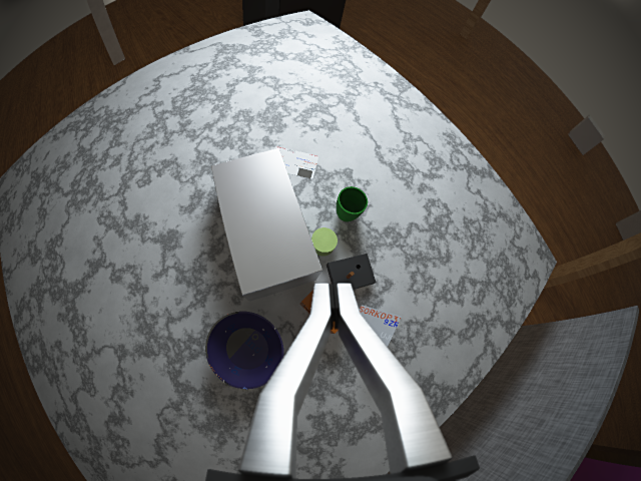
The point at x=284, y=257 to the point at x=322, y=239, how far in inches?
3.5 inches
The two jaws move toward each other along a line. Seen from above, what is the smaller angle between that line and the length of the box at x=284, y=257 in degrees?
70 degrees
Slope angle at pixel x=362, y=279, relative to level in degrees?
1 degree
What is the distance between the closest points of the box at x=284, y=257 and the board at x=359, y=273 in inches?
0.9 inches
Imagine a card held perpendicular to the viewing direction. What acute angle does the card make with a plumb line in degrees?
70 degrees
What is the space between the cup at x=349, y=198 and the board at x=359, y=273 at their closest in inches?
2.3 inches
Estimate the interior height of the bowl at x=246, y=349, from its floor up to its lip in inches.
1.4 inches
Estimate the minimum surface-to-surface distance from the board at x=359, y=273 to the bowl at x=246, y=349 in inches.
4.2 inches
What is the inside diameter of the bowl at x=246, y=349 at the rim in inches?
4.2 inches
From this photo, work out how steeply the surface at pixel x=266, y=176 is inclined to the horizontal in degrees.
0 degrees
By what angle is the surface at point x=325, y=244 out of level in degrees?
0 degrees
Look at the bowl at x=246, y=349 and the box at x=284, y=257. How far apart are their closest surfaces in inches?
0.7 inches
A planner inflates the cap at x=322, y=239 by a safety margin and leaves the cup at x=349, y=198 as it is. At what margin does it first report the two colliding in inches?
1.1 inches
